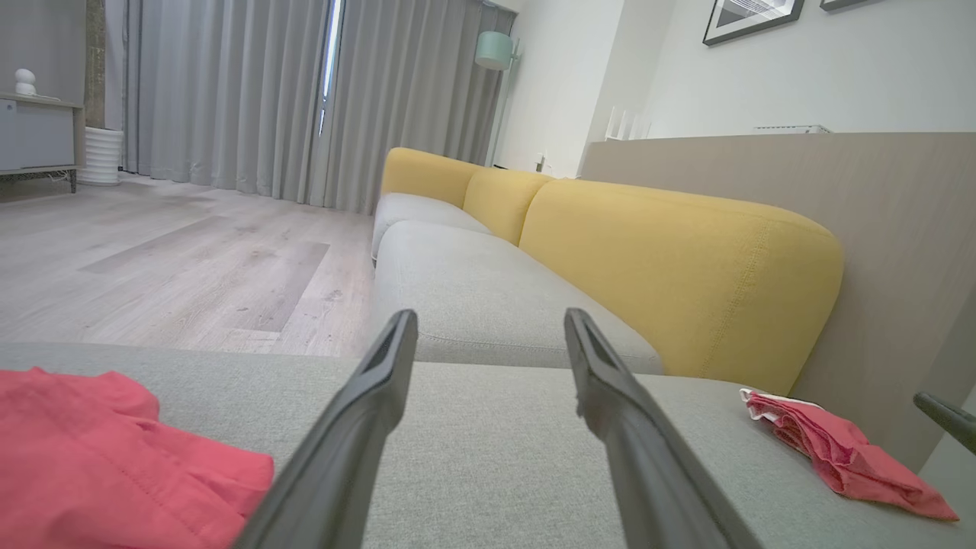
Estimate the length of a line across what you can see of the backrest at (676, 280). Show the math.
Physical size ≈ 40.9 cm
Opposite edges: (662, 363), (692, 194)
Size in the image = √((692 - 662)² + (363 - 194)²) = 172 px
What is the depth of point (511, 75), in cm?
315.1
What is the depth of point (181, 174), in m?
2.925
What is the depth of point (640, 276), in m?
0.925
